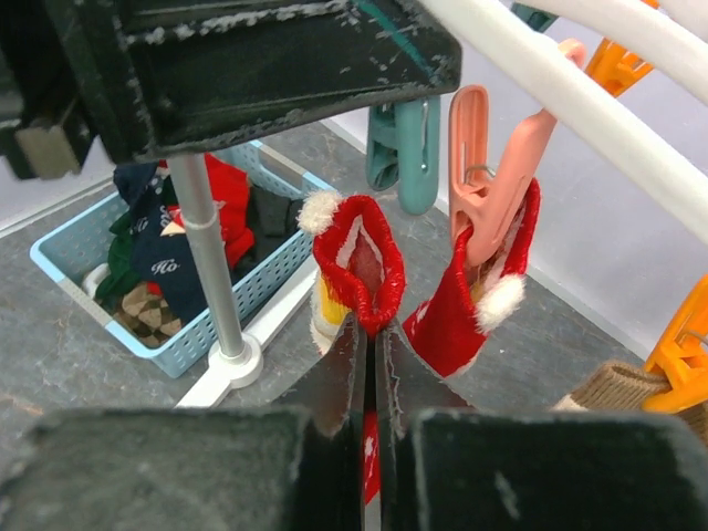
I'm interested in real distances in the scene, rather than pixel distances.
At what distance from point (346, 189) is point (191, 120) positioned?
2.044 feet

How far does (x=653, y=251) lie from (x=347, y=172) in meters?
0.435

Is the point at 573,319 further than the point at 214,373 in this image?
Yes

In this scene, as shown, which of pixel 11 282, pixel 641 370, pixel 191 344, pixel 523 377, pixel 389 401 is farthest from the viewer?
pixel 11 282

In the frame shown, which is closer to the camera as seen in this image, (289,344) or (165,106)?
(165,106)

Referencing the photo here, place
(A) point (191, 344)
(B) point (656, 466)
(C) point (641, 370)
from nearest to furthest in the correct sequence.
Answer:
(B) point (656, 466) < (C) point (641, 370) < (A) point (191, 344)

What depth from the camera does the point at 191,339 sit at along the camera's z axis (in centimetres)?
50.7

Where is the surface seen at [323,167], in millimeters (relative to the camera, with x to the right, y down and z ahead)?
(-46, -153, 750)

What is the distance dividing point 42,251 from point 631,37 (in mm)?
590

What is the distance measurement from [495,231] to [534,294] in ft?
1.721

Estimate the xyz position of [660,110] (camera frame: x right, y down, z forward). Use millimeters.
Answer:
(299, -151, 447)

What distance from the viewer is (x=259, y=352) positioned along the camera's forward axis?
533 millimetres

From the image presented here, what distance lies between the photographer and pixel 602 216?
553 mm

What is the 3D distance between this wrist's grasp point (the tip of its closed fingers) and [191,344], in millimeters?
409

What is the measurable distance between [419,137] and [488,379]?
47.6 centimetres

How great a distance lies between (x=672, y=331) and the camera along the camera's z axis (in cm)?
14.7

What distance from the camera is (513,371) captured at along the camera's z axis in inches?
22.15

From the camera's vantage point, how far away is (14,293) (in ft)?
1.947

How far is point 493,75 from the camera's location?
0.561 meters

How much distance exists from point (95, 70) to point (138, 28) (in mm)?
12

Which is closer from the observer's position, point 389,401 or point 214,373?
point 389,401

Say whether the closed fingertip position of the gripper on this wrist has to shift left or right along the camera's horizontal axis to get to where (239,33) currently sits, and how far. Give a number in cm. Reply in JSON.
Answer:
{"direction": "left", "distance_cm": 3.0}

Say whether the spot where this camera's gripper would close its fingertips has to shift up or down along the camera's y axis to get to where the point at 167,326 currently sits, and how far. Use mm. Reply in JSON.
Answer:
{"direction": "down", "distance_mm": 52}

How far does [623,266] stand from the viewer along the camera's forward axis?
567mm

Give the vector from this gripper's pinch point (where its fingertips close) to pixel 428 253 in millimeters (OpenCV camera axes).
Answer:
(98, -33, 511)

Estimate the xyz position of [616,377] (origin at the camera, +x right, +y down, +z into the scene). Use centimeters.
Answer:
(8.9, 3.8, 15.7)

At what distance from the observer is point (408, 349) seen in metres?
0.108
